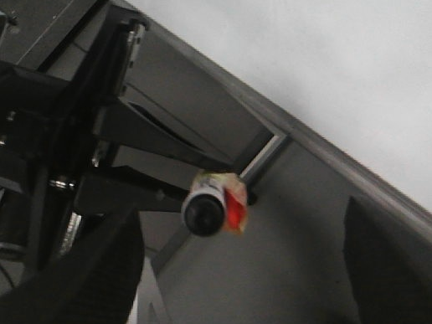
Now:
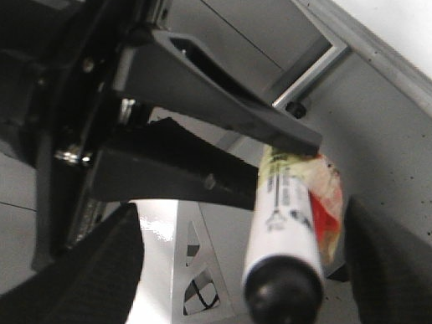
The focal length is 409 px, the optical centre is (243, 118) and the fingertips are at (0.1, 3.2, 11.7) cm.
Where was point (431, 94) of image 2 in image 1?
[332, 153]
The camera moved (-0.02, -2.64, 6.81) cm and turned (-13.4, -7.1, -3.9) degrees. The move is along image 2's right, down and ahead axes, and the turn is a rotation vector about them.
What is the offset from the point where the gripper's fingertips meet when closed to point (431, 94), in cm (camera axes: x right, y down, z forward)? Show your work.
Match in image 1: (332, 153)
Lens distortion: small
Corrected for the turn = (332, 153) rotated by (13.4, 7.1, 3.9) degrees = (388, 64)
Disparity in x = 388 - 431 = -43 px
Pixels from centre = 388 - 243 = 145 px
Depth = (focal length · move right - pixels from centre · move ahead) / disparity = (409 · (-0.02) - 145 · 6.81) / (-43) = (-8.18 - 987.45) / (-43) = -995.63 / (-43) = 23.2 cm
Right of the camera = (x - centre x) · depth / focal length = (431 - 243) · 23.2 / 409 = 10.7 cm
Down from the camera = (y - centre y) · depth / focal length = (94 - 118) · 23.2 / 409 = -1.4 cm
Offset = (right, down, depth) - fingertips = (10.7, -1.4, 23.2) - (0.1, 3.2, 11.7) = (10.6, -4.6, 11.5) cm
Between the fingers? no
